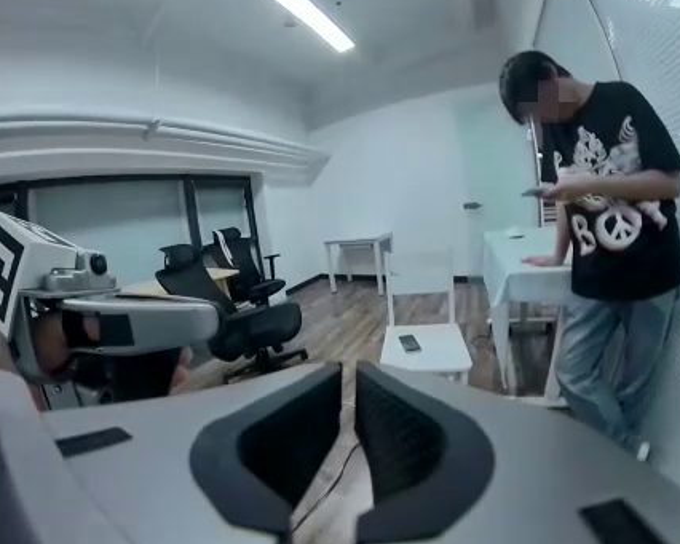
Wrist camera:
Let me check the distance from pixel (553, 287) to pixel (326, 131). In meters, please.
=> approx. 3.555 m
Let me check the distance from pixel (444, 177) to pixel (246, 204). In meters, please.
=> approx. 2.602 m
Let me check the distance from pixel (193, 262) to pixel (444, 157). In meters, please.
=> approx. 2.836 m
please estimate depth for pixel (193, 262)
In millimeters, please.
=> approx. 1567 mm
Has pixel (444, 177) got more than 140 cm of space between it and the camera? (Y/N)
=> Y
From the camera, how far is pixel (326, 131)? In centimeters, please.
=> approx. 330.9 cm
